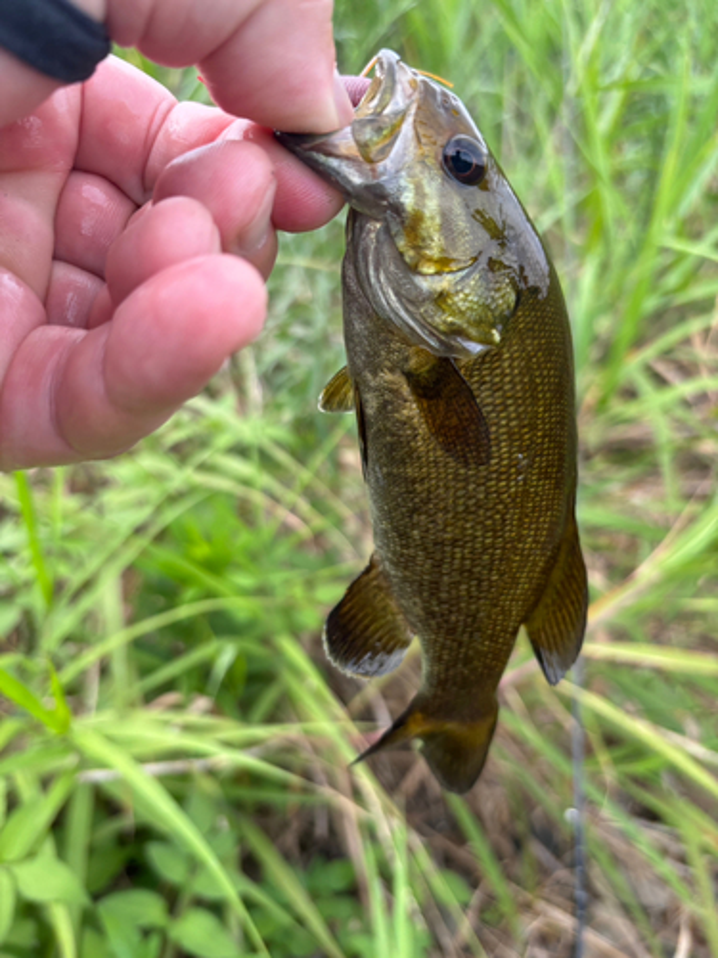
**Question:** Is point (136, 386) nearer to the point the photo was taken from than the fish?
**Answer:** yes

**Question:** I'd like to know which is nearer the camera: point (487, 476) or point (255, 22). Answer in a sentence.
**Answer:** Comparing point (487, 476) with point (255, 22), the nearer to the camera is point (255, 22).

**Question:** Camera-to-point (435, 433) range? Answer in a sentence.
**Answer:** Measured from the camera, point (435, 433) is 17.6 centimeters away.

